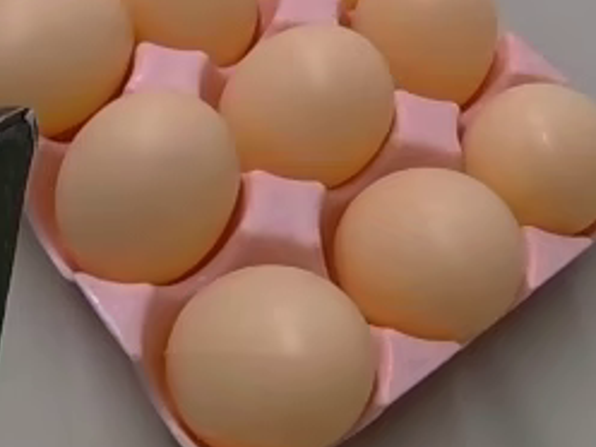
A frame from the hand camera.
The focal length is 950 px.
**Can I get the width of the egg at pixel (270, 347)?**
Best guess: 3.9 cm.

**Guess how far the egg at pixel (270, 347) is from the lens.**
Looks like 17.9 cm.

